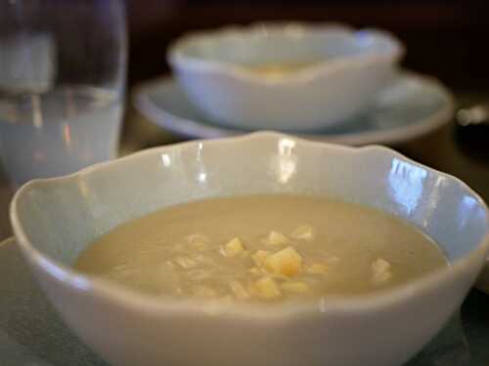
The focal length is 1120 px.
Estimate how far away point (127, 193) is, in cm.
48.4
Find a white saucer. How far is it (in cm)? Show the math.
Position in the image: (368, 128)
Edges: (136, 107), (453, 110)
Size in the image = sqrt((453 - 136)^2 + (110 - 107)^2) = 317 px
Real size: about 19.1 cm
Distance from the camera = focal length * real size / size in the image = 1120 * 19.1 / 317 = 67.5 cm
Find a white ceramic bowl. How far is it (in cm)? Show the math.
Position in the image: (290, 92)
Edges: (177, 76), (394, 68)
Size in the image = sqrt((394 - 177)^2 + (76 - 68)^2) = 217 px
Real size: about 12.4 cm
Distance from the camera = focal length * real size / size in the image = 1120 * 12.4 / 217 = 64.0 cm
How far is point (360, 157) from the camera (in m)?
0.491
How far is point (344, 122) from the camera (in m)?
0.664
